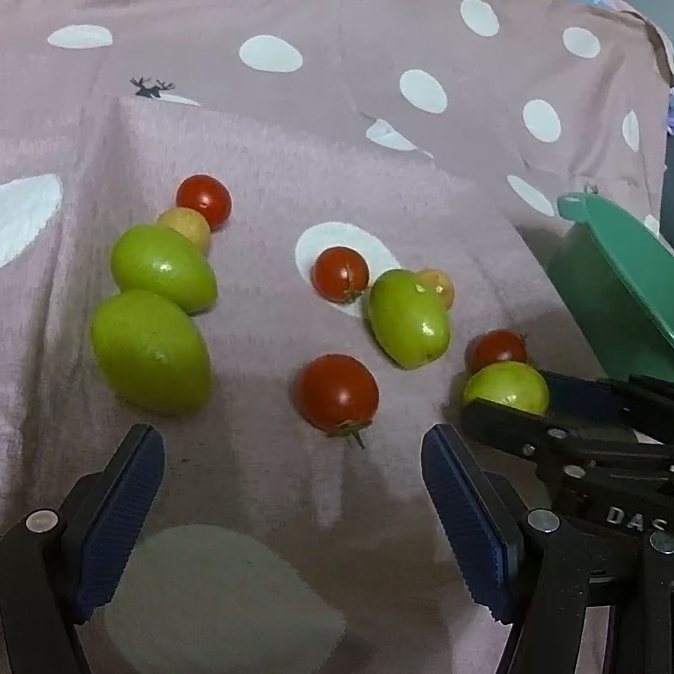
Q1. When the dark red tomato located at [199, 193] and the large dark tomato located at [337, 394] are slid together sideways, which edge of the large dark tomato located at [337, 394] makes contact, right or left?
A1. Left.

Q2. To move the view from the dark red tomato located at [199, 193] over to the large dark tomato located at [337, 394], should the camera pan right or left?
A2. Right.

